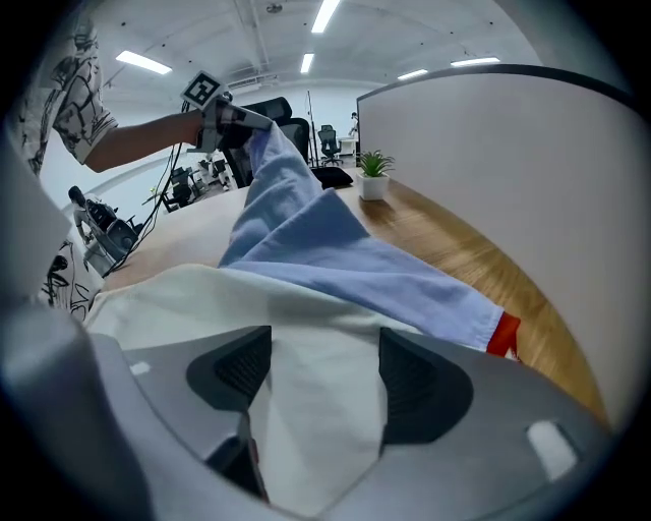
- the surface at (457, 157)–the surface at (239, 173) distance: 39.4 inches.
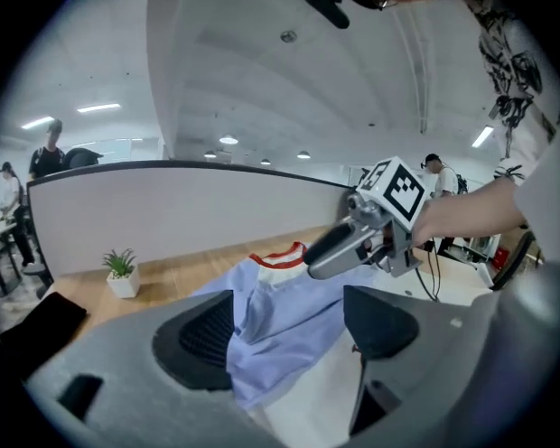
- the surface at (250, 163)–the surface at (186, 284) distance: 277.4 inches.
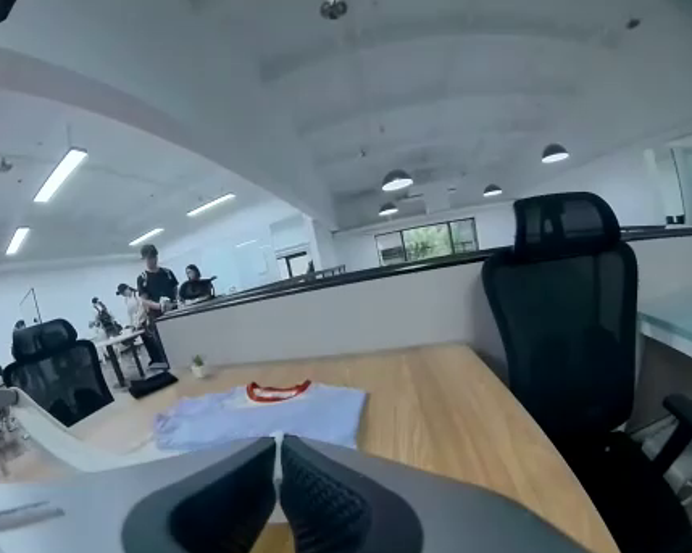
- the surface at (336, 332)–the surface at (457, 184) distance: 282.8 inches.
